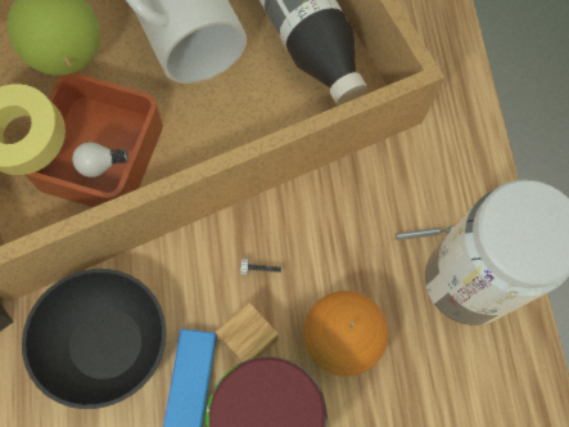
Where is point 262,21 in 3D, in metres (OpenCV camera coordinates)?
(-0.020, -0.179, 0.593)

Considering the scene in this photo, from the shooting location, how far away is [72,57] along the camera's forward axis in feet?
1.627

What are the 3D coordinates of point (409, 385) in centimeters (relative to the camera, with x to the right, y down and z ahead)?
(9.9, 13.6, 48.3)

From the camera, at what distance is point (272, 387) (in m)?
0.372

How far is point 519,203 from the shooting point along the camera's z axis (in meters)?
0.394

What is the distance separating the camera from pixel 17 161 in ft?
1.564

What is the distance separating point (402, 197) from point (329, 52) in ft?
0.452

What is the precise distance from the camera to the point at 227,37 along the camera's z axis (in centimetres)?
56.5

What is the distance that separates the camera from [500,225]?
0.388 metres

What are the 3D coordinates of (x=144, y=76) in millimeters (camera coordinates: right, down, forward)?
(-124, -122, 569)

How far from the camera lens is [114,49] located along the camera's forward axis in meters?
0.577

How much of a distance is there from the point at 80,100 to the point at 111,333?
0.207m

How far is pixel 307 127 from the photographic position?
475 mm

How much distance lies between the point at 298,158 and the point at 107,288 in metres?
0.182

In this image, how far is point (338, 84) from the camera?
52.6 cm
